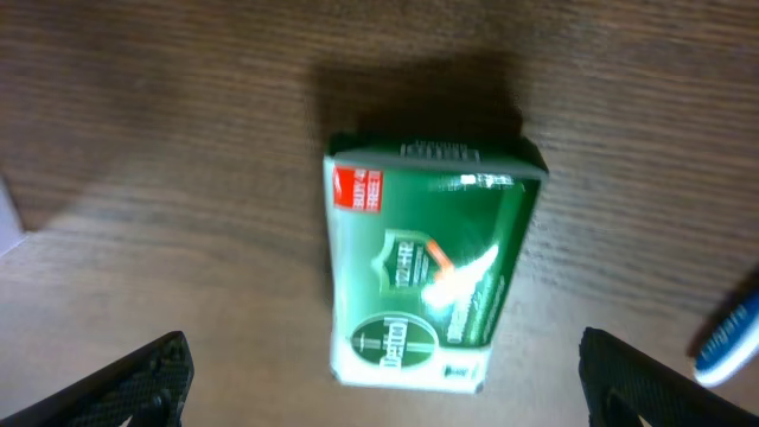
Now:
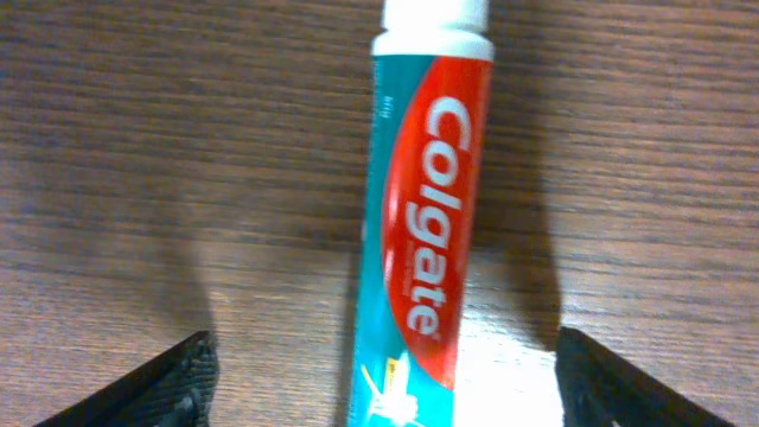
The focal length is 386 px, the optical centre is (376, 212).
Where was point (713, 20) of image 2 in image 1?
out of view
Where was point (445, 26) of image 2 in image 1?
out of view
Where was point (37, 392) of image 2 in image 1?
out of view
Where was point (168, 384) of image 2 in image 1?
on the gripper
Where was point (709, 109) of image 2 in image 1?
out of view
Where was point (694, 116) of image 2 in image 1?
out of view
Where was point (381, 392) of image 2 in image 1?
out of view
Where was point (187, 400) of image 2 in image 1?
on the gripper
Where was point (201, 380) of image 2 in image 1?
on the gripper
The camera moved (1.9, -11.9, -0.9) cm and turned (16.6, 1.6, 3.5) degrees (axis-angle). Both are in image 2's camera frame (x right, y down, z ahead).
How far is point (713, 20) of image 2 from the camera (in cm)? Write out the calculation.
Match in image 1: out of view, so can't triangulate
Depth by eye ≈ 8.2 cm
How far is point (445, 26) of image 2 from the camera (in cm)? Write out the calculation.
Match in image 1: out of view, so can't triangulate
Depth by eye ≈ 6.3 cm
